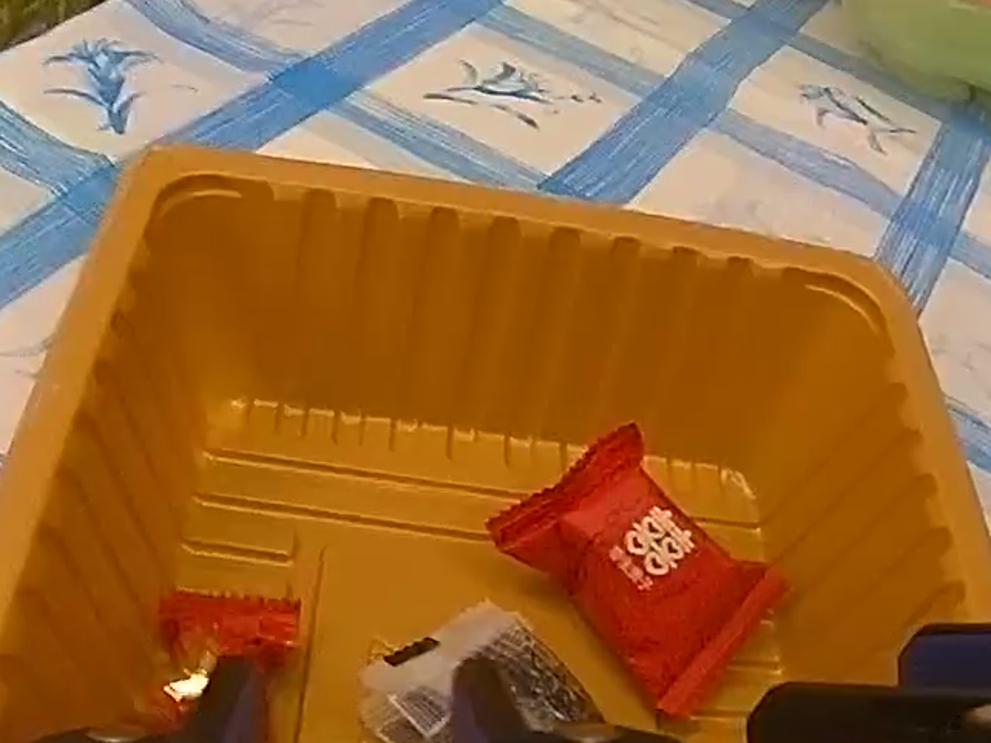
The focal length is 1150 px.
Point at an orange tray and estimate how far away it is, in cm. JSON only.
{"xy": [301, 376], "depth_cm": 31.8}
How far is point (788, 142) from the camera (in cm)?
45.8
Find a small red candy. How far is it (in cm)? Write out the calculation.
Location: (662, 592)
Opposite edges: (560, 479), (730, 654)
Size in pixels = sqrt((730 - 560)^2 + (654 - 479)^2) = 244 px
Actual size ≈ 6.1 cm
Depth = focal length * actual size / size in pixels = 1150 * 6.1 / 244 = 28.8 cm
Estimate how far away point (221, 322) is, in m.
0.308
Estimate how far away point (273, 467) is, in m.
0.307
